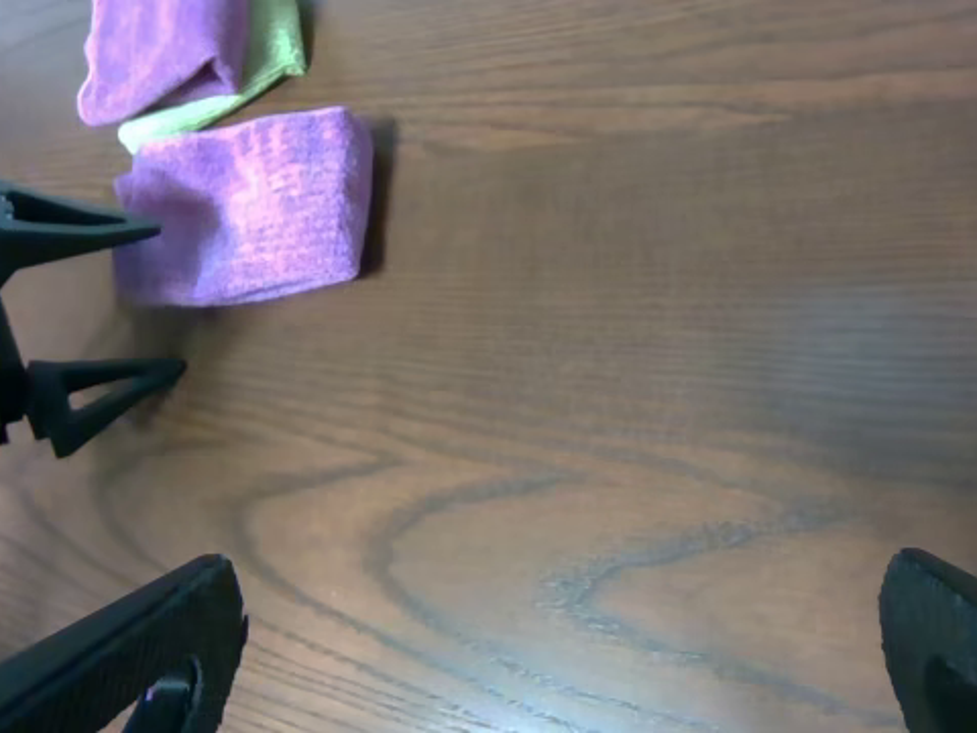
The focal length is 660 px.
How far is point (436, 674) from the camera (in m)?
0.271
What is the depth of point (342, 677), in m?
0.286
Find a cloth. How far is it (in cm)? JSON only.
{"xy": [251, 190], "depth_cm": 37.9}
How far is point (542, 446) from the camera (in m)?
0.292
